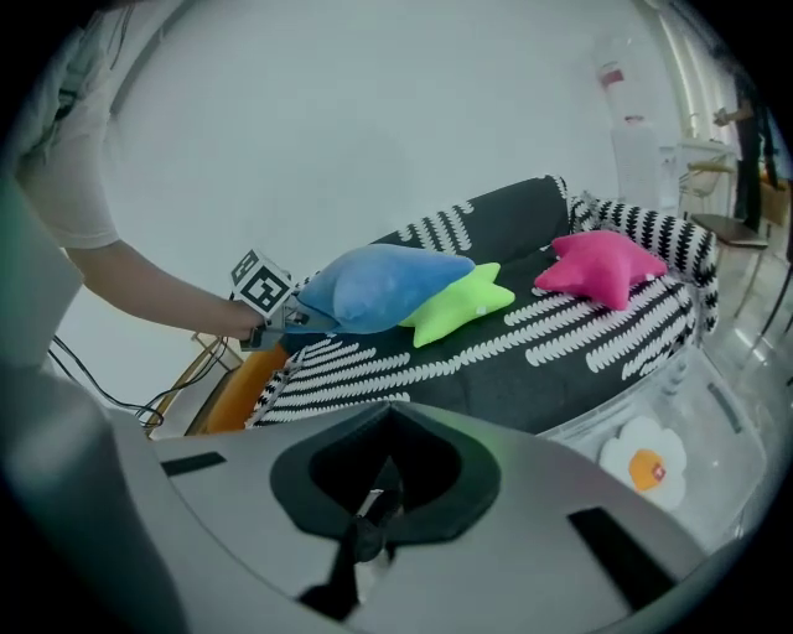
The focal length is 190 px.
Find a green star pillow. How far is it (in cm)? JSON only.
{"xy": [460, 303], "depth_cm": 46.4}
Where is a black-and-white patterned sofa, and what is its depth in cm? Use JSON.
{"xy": [497, 358], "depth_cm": 40.0}
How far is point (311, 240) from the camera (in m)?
0.777
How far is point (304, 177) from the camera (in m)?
0.640
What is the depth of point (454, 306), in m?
0.470
